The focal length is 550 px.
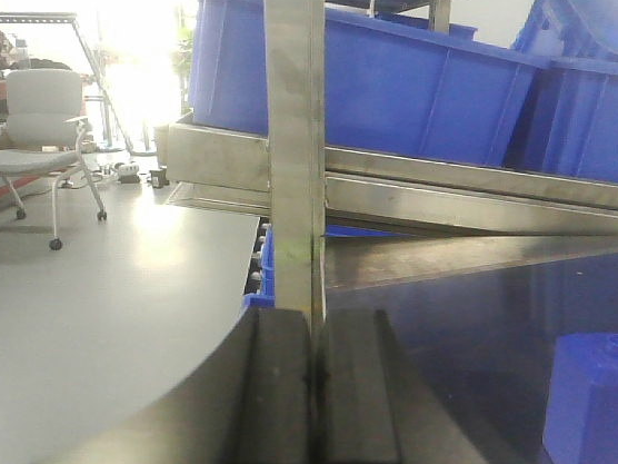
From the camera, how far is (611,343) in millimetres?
265

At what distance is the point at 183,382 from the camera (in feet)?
0.29

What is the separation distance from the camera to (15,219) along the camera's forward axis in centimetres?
268.2

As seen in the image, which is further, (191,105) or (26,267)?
(26,267)

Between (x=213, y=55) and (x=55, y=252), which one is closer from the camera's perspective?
(x=213, y=55)

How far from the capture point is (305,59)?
0.56 meters

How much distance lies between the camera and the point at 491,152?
72.9 cm

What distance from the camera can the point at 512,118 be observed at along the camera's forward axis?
71.7 cm

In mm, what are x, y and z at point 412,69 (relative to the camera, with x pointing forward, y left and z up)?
(689, -130, 203)

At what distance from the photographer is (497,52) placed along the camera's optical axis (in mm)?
693

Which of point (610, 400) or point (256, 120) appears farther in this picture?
point (256, 120)

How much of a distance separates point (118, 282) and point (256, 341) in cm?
204.1

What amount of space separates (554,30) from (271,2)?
45.0 centimetres

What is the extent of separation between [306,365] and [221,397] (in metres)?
0.02

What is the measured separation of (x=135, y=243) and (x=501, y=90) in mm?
1961

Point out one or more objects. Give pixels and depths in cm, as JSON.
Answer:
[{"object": "knobbed blue block", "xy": [611, 415], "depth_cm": 25.7}, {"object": "office chair", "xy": [28, 121], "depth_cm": 255.9}]

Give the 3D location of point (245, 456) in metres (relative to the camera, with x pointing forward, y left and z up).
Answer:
(0.075, 0.009, -0.030)

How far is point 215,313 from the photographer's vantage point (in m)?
1.79
